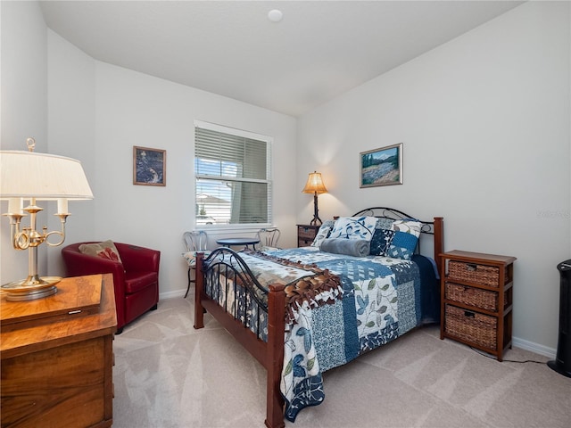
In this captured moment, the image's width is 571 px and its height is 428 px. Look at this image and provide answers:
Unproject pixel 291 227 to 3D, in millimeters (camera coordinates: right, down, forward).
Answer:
(107, 255, 4699)

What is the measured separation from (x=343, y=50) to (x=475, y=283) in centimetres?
262

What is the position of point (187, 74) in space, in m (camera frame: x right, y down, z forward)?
(-1.25, -1.79, 3.28)

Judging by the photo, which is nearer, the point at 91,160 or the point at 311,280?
the point at 311,280

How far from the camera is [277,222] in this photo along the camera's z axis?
454 cm

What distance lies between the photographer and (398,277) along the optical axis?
2127 millimetres

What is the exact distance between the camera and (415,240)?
8.32 ft

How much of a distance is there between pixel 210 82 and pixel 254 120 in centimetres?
96

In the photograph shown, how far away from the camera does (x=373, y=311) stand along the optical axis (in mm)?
1893

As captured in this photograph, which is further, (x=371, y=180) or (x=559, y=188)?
(x=371, y=180)

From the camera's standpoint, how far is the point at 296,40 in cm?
262

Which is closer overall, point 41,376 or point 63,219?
point 41,376

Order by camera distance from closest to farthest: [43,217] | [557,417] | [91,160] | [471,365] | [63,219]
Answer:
[63,219]
[557,417]
[471,365]
[43,217]
[91,160]

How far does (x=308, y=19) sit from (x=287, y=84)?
1.20m

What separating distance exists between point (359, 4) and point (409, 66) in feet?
3.84

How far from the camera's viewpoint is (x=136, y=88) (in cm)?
323

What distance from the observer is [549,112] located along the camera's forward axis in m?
2.05

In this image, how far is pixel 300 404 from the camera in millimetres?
1385

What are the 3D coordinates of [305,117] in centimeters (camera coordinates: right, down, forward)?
(36, -173, 456)

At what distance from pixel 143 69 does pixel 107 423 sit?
3618 mm

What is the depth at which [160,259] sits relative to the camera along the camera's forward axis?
3.24 m

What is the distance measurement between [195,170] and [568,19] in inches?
157

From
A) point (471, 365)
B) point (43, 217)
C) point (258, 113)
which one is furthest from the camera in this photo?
point (258, 113)
